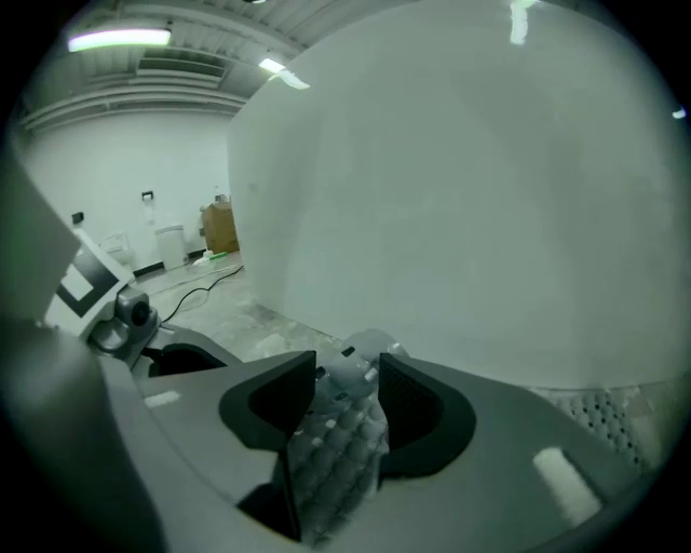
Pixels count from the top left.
additional distance the surface at (280, 313) beyond the surface at (339, 307): 14.2 cm.
the tub wall located at (464, 196) distance from lens: 14.7 cm.
lens-to-surface at (485, 275) distance: 15.9 cm.
sensor-to-surface at (492, 361) distance: 17.0 cm.
distance camera to the surface at (382, 217): 20.6 cm.
the surface at (476, 159) z-depth: 12.6 cm.
depth of the surface at (357, 171): 20.0 cm.
